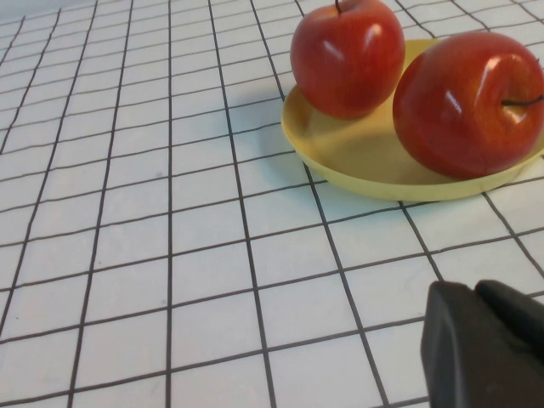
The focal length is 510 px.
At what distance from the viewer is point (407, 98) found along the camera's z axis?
291 millimetres

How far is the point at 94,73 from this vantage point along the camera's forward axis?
0.506m

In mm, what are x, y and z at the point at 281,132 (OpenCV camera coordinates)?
(10, -58, 380)

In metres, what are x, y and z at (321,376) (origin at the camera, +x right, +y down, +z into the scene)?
(0.024, 0.075, 0.233)

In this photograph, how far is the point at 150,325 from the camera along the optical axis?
0.269 metres

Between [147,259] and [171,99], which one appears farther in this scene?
[171,99]

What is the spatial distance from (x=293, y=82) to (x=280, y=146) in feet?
0.294

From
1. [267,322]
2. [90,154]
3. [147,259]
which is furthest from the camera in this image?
[90,154]

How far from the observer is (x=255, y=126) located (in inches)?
15.42

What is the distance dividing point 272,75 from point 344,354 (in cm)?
28.1

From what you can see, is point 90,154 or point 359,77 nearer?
point 359,77

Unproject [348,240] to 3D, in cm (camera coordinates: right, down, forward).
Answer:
(4.5, 1.7, 29.1)

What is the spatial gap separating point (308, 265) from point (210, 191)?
0.096 metres

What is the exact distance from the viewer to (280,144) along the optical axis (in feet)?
1.213

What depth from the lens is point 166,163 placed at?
0.375 m

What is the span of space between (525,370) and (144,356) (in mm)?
210

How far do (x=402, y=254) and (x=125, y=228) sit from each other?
172mm

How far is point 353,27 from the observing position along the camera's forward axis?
0.329 m

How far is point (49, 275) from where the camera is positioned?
1.012ft

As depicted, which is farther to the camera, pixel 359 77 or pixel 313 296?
pixel 359 77

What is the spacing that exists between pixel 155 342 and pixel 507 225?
19.6cm

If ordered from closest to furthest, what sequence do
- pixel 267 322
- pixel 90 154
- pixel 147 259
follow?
pixel 267 322
pixel 147 259
pixel 90 154

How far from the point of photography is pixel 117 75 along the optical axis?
0.495 metres
